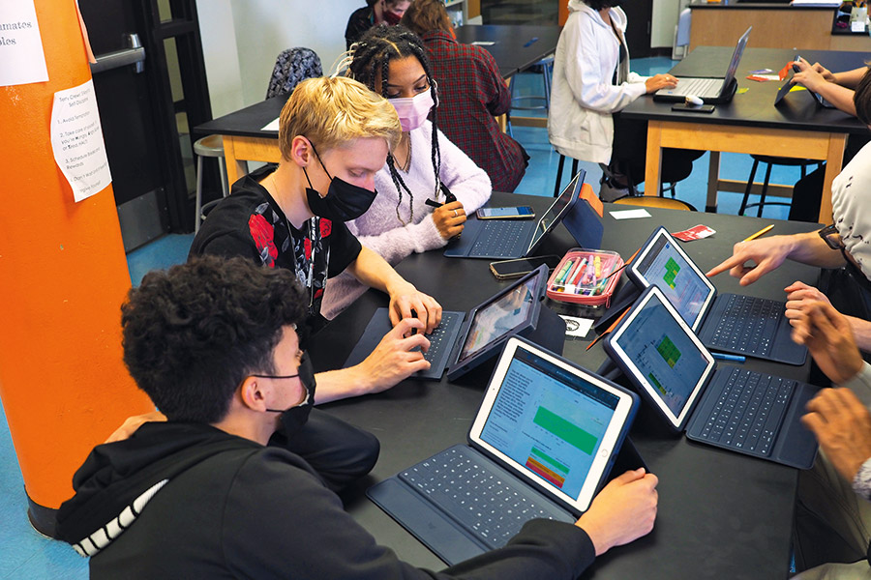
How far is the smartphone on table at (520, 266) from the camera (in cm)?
222.1
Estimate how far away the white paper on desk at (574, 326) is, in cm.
189.9
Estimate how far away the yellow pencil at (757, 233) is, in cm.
237.1
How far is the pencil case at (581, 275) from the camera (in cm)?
205.9
